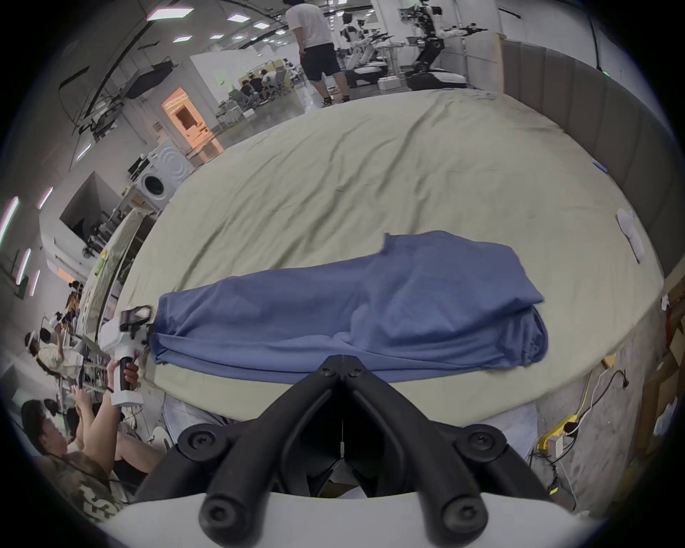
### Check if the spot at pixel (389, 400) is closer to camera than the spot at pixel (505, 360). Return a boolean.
true

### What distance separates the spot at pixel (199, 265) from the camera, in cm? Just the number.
38.3

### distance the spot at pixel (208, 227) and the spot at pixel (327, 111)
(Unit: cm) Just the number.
71.1

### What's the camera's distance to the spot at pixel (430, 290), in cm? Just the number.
20.0

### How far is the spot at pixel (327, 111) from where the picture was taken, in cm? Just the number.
71.2

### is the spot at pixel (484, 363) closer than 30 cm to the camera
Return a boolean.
true

